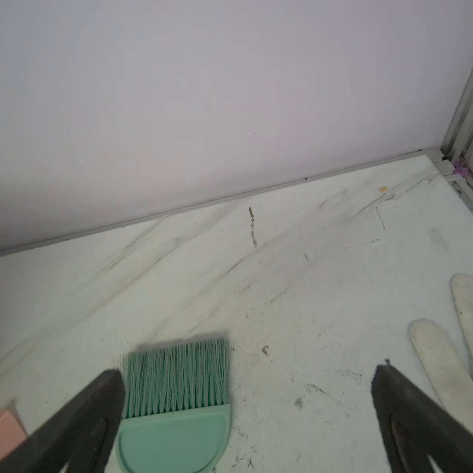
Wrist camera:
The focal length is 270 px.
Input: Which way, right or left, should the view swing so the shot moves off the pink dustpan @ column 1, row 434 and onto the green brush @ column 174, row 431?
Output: Right
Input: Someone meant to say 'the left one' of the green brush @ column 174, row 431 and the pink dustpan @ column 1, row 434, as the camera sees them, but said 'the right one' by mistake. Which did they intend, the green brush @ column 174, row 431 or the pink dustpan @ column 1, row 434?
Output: The pink dustpan
